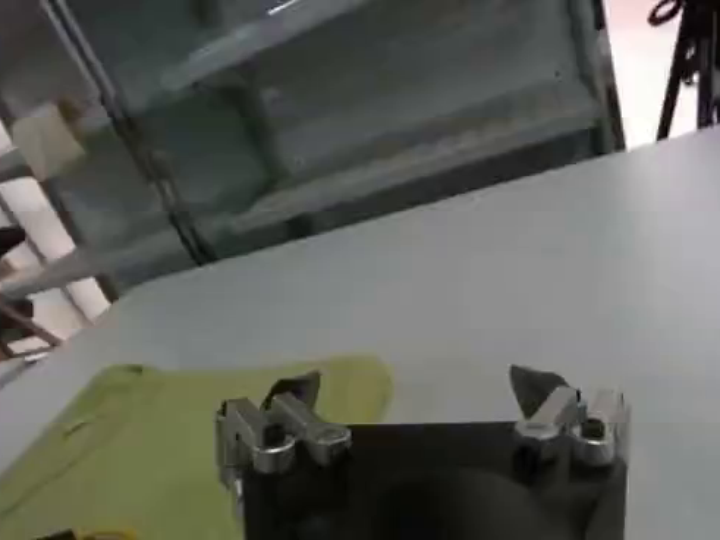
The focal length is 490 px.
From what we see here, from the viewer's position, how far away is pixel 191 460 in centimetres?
32.9

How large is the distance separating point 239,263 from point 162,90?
0.717 meters

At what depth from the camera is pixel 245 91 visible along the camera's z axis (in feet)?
4.794

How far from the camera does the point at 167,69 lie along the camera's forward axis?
1164 mm

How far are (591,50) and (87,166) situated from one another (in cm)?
170.2

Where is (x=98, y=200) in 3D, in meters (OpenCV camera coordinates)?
(-0.951, -0.254, 1.876)

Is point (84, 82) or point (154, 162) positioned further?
point (84, 82)

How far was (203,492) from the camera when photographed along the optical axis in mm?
296

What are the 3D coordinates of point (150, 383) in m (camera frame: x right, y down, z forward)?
(-0.182, 0.100, 0.441)

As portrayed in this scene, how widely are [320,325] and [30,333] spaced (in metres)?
2.580

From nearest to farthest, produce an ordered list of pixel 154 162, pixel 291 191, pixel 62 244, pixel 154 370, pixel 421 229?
pixel 154 370, pixel 421 229, pixel 154 162, pixel 291 191, pixel 62 244

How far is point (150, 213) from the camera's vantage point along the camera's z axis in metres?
1.830

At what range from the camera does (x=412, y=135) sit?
127.2 cm

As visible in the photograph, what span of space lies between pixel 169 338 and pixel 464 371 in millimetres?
372

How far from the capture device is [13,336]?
7.820 feet

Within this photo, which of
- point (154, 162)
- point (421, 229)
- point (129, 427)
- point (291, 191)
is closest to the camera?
point (129, 427)

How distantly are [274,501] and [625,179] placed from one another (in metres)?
0.428

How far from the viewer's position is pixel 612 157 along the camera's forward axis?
484mm

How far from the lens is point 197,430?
0.356 m

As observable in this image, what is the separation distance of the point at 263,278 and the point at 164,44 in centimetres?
92.8

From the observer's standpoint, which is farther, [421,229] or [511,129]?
[511,129]

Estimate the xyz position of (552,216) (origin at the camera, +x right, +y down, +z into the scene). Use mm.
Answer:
(173, -48, 423)

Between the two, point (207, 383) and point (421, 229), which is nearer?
point (207, 383)
